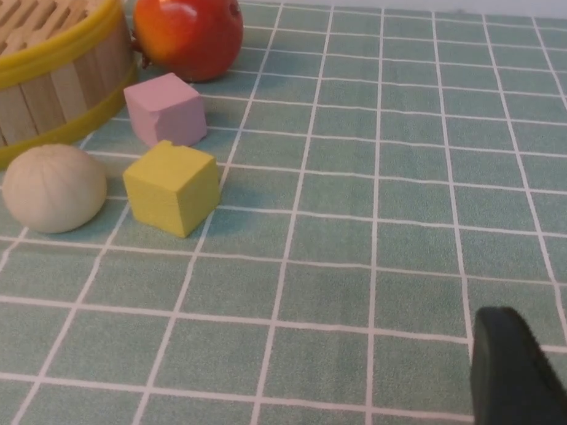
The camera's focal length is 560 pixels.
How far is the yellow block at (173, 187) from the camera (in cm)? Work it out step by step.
Physical span ≈ 5.3 cm
Edges: (126, 169), (216, 204)
Apparent span = √((216 − 126)² + (204 − 169)²) = 97 px
Depth = focal length × physical span ÷ apparent span = 560 × 5.3 ÷ 97 = 30.6 cm
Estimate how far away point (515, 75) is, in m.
0.46
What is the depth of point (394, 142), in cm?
38.5
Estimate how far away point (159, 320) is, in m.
0.27
